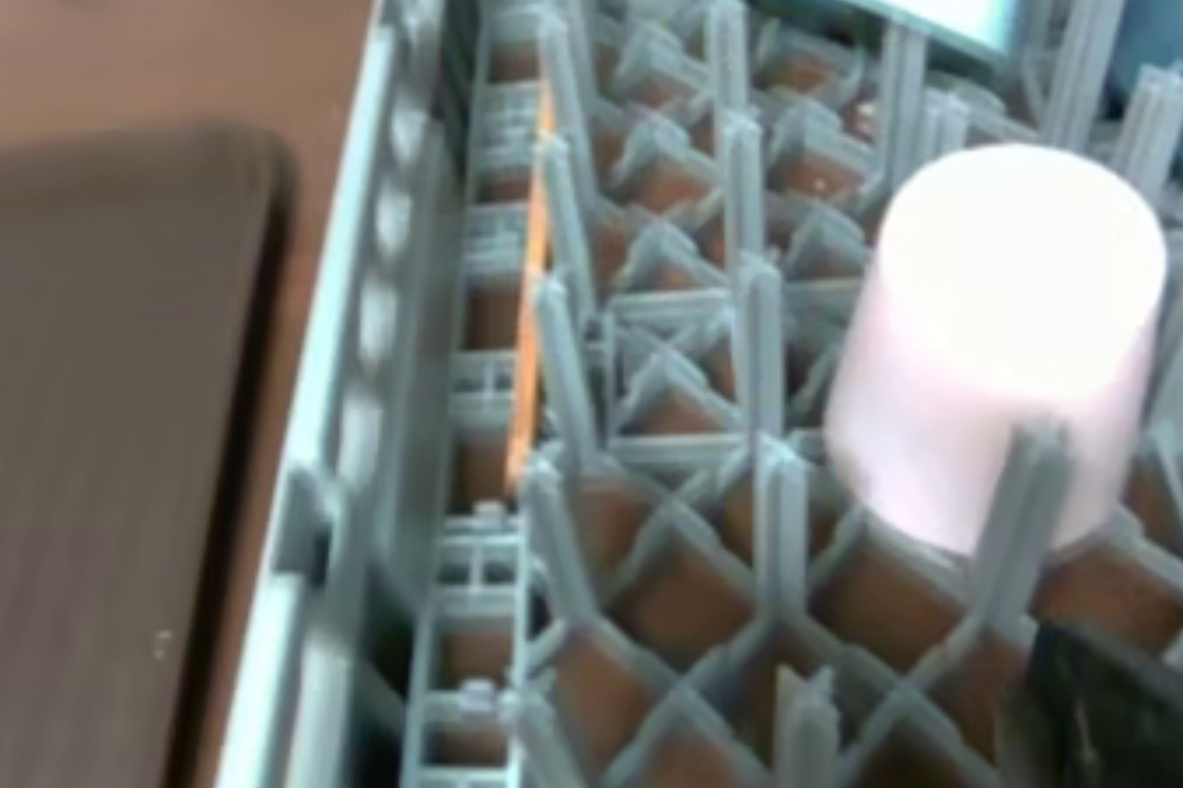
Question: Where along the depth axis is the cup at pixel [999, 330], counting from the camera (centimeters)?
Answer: About 23.6 centimeters.

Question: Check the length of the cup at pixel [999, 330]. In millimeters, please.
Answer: About 102 millimeters.

